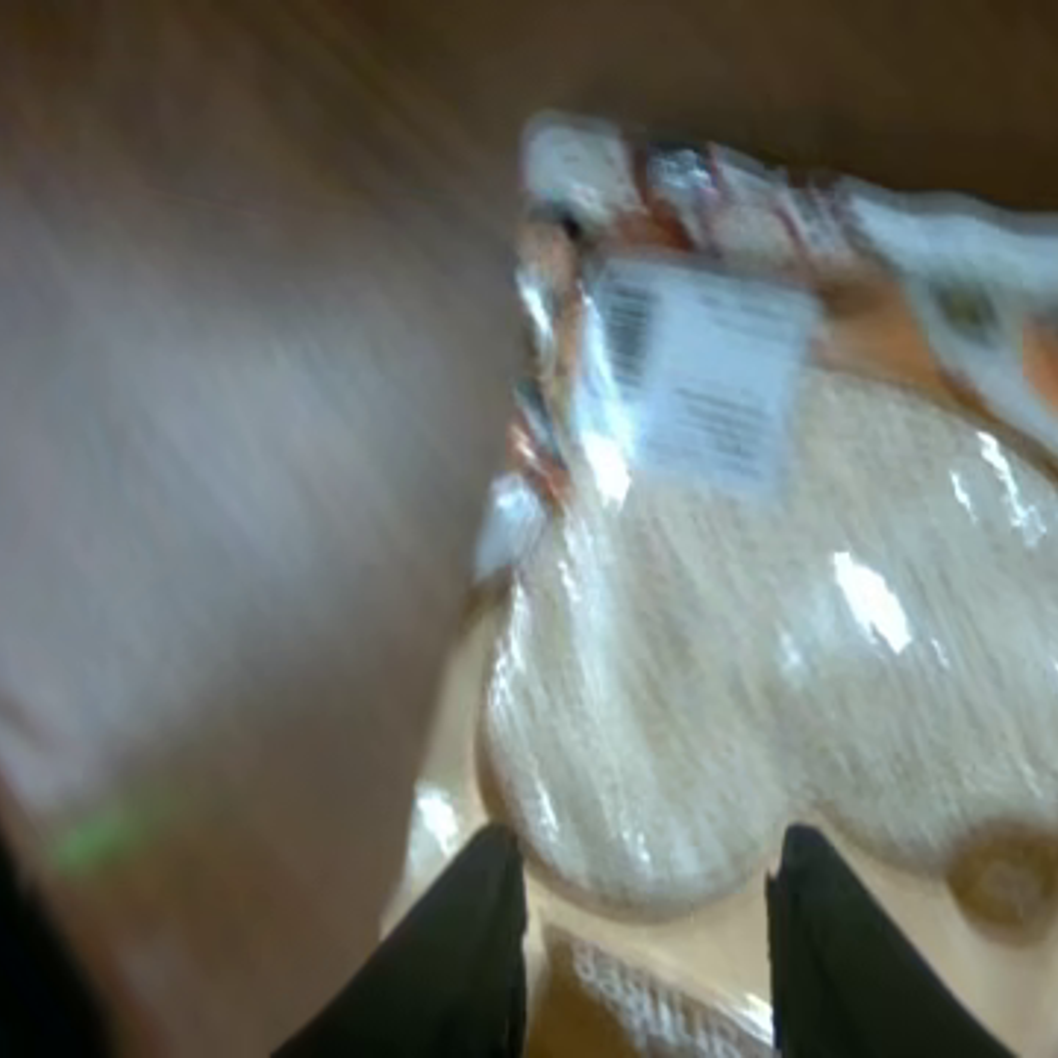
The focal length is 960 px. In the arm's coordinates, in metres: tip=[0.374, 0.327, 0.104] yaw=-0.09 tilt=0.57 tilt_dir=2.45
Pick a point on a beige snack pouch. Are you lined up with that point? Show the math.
Beige snack pouch: pixel (877, 545)
Spot straight below the gripper: (896, 642)
Error right in the picture ≈ -0.005 m
Error up in the picture ≈ 0.020 m
Picture right, in the arm's axes = (cos(yaw), sin(yaw)) = (cos(-0.09), sin(-0.09)) = (0.996, -0.090)
Picture up, in the arm's axes = (-sin(yaw), cos(yaw)) = (0.090, 0.996)
Move = error right × picture right + error up × picture up = -0.005 × (0.996, -0.090) + 0.020 × (0.090, 0.996) = (-0.003, 0.020) m
New position = tip + move = (0.374, 0.327) + (-0.003, 0.020) = (0.371, 0.347) m
Length of the move = √((-0.003)² + 0.020²) = 0.02022 m
Lined up (within 0.02 m)? 0.02022 ≥ 0.02, so no
